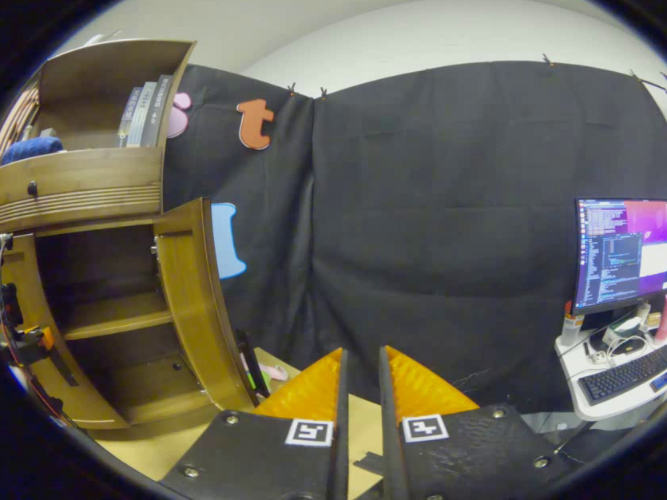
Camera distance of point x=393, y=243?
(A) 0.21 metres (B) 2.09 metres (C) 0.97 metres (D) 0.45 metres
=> (C)
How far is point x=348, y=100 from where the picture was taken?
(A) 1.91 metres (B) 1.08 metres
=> (B)
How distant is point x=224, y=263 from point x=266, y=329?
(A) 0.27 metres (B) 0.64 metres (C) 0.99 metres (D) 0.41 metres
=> (D)
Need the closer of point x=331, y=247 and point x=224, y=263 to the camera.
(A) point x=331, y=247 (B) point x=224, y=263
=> (B)
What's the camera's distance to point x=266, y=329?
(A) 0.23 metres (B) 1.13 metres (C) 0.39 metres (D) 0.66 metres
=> (B)
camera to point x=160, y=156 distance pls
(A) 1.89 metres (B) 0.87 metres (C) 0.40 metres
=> (C)
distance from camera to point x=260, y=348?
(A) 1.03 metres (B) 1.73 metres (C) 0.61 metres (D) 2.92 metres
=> (A)
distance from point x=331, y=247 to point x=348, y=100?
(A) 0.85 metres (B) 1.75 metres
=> (A)
